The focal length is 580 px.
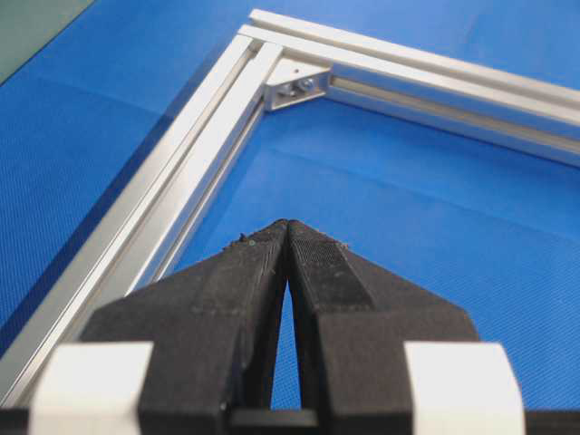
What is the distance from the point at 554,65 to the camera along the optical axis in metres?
0.379

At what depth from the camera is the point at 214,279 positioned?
94 millimetres

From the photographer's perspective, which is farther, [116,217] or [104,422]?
[116,217]

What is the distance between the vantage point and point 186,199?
24.9 centimetres

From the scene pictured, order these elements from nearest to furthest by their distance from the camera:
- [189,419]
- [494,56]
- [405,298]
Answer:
[189,419]
[405,298]
[494,56]

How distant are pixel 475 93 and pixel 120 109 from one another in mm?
194

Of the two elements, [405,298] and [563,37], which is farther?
[563,37]

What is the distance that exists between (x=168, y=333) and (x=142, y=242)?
0.169 meters

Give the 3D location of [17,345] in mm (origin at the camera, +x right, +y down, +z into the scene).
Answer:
(-92, 46, 202)

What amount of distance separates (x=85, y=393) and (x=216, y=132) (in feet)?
0.732

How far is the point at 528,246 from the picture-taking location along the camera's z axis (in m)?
0.280

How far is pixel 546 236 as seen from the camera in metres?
0.286

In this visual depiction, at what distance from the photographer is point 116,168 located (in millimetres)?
292

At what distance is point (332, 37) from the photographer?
0.331m

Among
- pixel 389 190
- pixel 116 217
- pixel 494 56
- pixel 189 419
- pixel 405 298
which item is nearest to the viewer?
pixel 189 419

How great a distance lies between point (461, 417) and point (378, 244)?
214 mm

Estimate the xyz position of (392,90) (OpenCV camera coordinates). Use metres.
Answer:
(0.063, -0.069, 0.323)

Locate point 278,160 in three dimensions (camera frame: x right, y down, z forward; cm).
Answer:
(0.0, -2.8, 30.2)

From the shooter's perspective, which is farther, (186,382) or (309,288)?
(309,288)

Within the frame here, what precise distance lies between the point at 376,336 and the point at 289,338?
0.170 meters

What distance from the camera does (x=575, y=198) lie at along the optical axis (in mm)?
308

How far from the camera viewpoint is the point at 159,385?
64 mm
